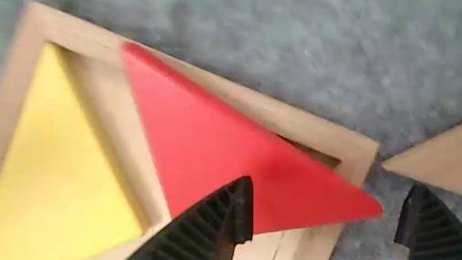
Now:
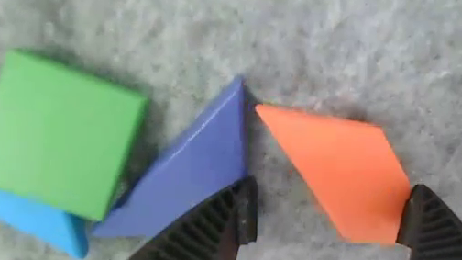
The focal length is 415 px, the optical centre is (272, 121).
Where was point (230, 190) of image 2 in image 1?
on the gripper
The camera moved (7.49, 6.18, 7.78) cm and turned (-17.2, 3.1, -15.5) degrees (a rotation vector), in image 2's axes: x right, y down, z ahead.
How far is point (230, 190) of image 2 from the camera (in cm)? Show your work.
Match in image 1: it moves with the camera, so can't triangulate
Depth ≈ 11.5 cm
